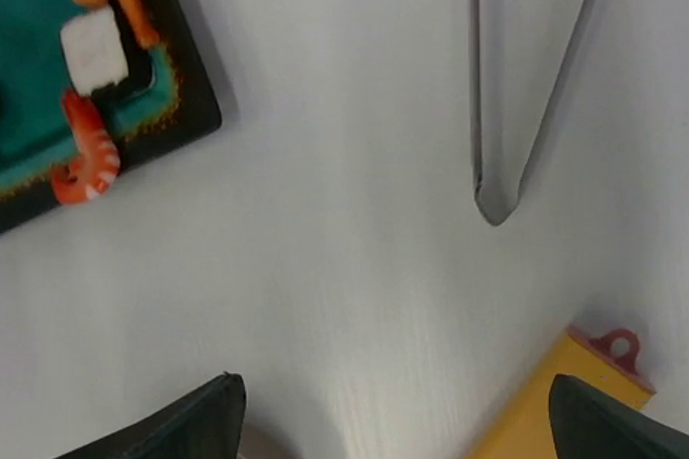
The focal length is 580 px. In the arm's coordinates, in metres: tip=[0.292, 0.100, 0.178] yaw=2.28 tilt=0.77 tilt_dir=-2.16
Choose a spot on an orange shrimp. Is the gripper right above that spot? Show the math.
Orange shrimp: pixel (78, 180)
Going straight down, the gripper lands at: (479, 305)
Gap right in the picture ≈ -0.219 m
Gap up in the picture ≈ 0.071 m
Picture right, in the arm's axes = (cos(yaw), sin(yaw)) = (cos(2.28), sin(2.28)) = (-0.651, 0.759)
Picture up, in the arm's axes = (-sin(yaw), cos(yaw)) = (-0.759, -0.651)
Move = gap right * picture right + gap up * picture up = -0.219 * (-0.651, 0.759) + 0.071 * (-0.759, -0.651) = (0.089, -0.212) m
Goal = tip + move = (0.292, 0.100) + (0.089, -0.212) = (0.381, -0.112) m
Distance to move = sqrt(0.089^2 + (-0.212)^2) = 0.230 m
Lined up (within 0.02 m)? 0.230 >= 0.02, so no
